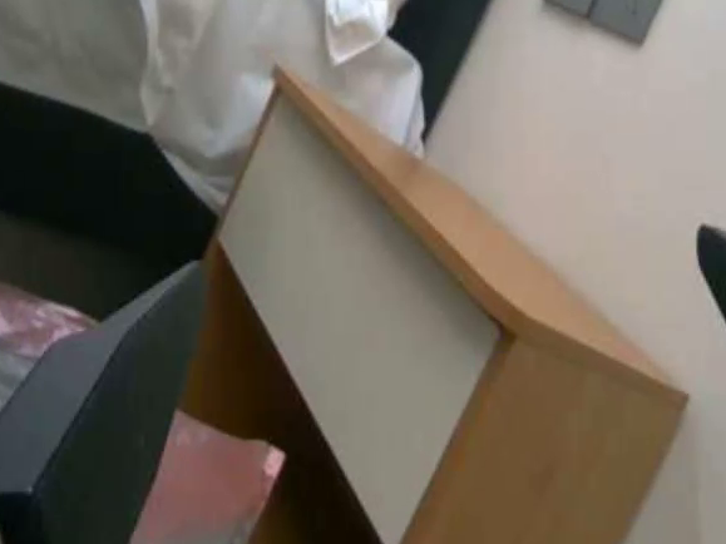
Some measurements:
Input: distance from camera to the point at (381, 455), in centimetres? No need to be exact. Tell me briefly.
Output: The point at (381, 455) has a depth from the camera of 47 centimetres.
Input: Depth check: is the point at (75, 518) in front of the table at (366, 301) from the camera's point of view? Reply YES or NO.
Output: YES
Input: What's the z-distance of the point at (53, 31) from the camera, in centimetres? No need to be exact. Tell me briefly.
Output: From the lens, the point at (53, 31) is about 57 centimetres away.
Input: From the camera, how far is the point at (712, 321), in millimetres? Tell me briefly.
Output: The point at (712, 321) has a depth from the camera of 610 millimetres.
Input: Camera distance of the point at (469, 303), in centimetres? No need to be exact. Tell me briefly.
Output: The camera is separated from the point at (469, 303) by 43 centimetres.
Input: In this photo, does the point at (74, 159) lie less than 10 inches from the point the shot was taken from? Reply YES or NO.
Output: NO
